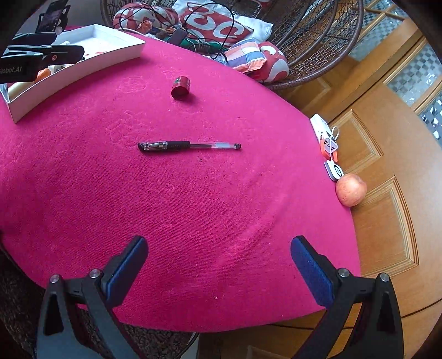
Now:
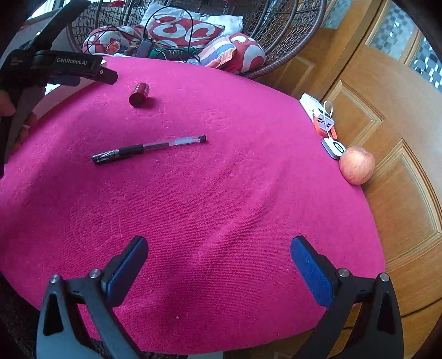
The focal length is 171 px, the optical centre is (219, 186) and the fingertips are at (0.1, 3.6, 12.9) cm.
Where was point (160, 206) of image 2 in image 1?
[206, 202]
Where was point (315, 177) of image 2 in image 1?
[316, 194]
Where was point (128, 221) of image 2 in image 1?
[178, 213]
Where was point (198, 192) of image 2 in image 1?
[234, 194]
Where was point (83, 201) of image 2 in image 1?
[128, 188]
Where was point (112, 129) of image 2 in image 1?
[155, 118]
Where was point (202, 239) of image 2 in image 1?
[237, 234]
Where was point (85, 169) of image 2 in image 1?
[129, 154]
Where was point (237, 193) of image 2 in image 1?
[262, 199]
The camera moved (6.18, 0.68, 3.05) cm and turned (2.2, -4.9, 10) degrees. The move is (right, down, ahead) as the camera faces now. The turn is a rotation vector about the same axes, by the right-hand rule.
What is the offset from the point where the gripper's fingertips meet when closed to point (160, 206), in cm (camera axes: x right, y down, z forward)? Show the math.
Match in image 1: (206, 202)
Lens distortion: small
Without the rotation = (206, 202) rotated by (-2.2, 4.9, -10) degrees = (224, 209)
Shift in x = 224 - 160 = 64 px
Pixels from centre = 224 - 219 = 5 px
Depth = (focal length × move right - pixels from centre × move ahead) / shift = (171 × 6.18 - 5 × 3.05) / 64 = (1056.78 - 15.25) / 64 = 1041.53 / 64 = 16.3 cm
Right of the camera ≈ -5.8 cm
Down from the camera ≈ 2.0 cm
From the fingertips = (right, down, depth) - fingertips = (-5.8, 2.0, 16.3) - (0.1, 3.6, 12.9) = (-5.9, -1.6, 3.4) cm
Between the fingers? no
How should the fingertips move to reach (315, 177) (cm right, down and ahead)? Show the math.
Match in image 1: (316, 194)
Lens distortion: too large to triangulate
Depth ≈ 25.9 cm
Right of the camera ≈ 16.5 cm
Down from the camera ≈ -1.5 cm
From the fingertips = (right, down, depth) - fingertips = (16.5, -1.5, 25.9) - (0.1, 3.6, 12.9) = (16.4, -5.1, 13.0) cm
Between the fingers? no
